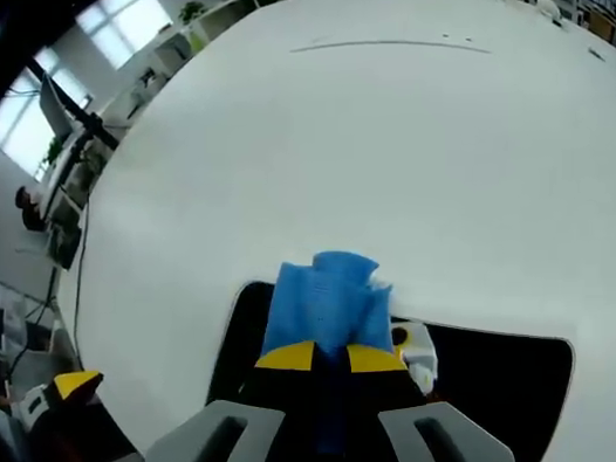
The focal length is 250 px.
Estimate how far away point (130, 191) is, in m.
0.29
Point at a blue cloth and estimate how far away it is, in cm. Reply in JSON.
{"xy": [326, 304], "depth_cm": 10.7}
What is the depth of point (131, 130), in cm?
44.2
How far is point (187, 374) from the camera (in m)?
0.15
